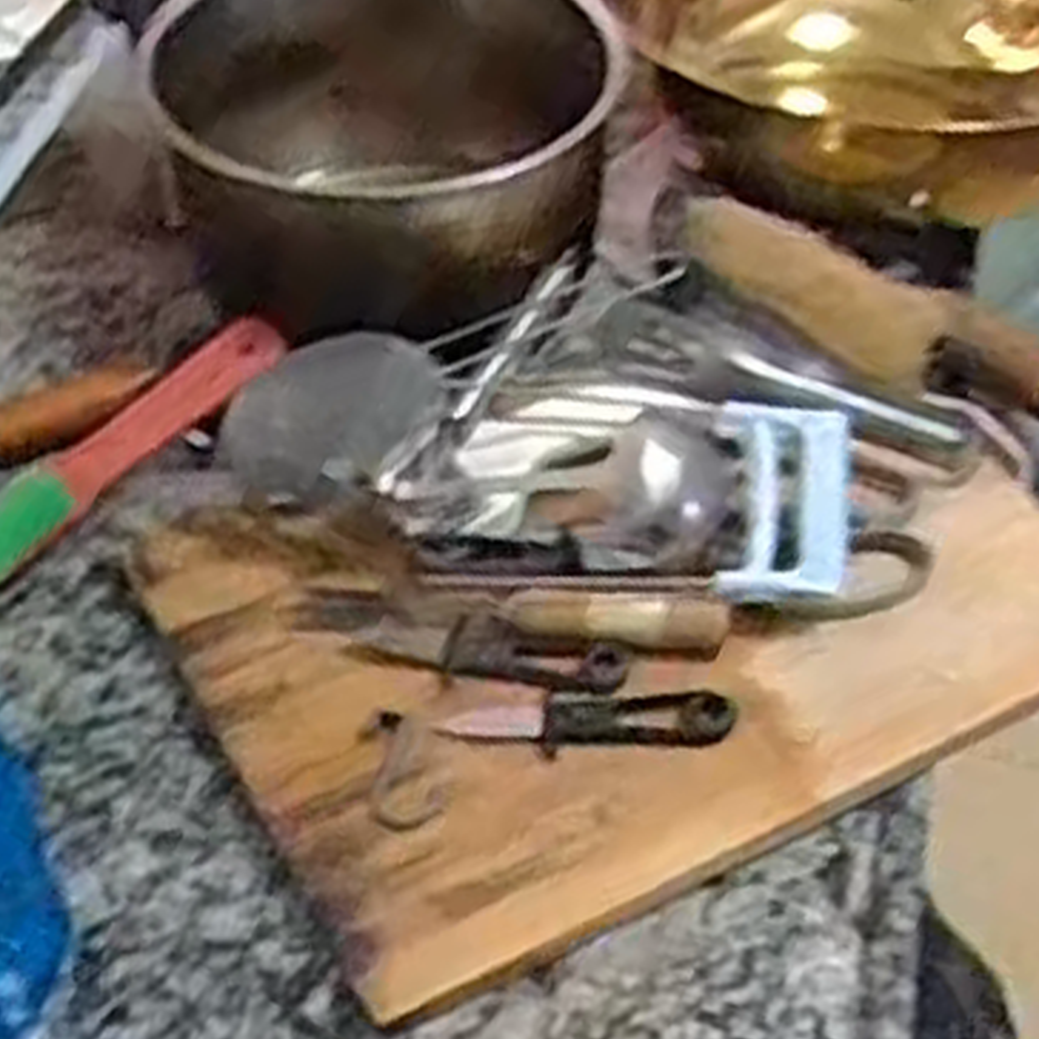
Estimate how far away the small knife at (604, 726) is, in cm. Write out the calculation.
Edge pixels: (436, 728), (738, 718)
Physical size parallel to the image plane ~ 12.3 cm
Apparent size = sqrt((738 - 436)**2 + (728 - 718)**2) = 302 px
Focal length ~ 1640 px
Distance = focal length * physical size / apparent size = 1640 * 12.3 / 302 = 66.8 cm
